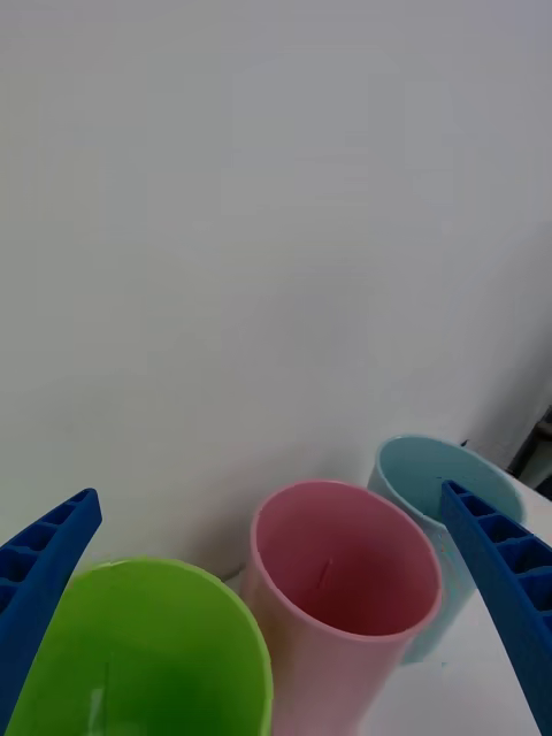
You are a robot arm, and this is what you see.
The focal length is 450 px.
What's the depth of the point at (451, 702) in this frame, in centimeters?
Estimated at 50.3cm.
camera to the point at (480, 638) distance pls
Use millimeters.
Its depth is about 581mm.
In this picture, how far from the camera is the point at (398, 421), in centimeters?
The camera is 70.1cm from the point at (398, 421).
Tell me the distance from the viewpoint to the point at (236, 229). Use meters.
I'd say 0.355m.
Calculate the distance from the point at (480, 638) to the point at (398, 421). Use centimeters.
My estimate is 30.4cm.
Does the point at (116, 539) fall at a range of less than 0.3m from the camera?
No
